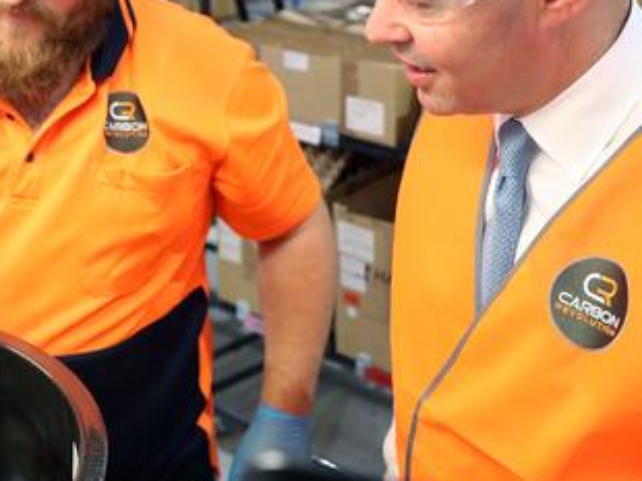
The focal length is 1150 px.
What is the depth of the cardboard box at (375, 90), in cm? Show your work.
Edge pixels: (380, 46), (380, 145)
Real size: about 26.3 cm
Size in the image = 145 - 46 = 99 px
Distance from the camera = focal length * real size / size in the image = 1150 * 26.3 / 99 = 305.5 cm
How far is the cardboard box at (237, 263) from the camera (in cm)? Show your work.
Edge pixels: (221, 223), (258, 314)
Real size: about 30.5 cm
Size in the image = sqrt((258 - 221)^2 + (314 - 223)^2) = 98 px
Distance from the camera = focal length * real size / size in the image = 1150 * 30.5 / 98 = 357.9 cm
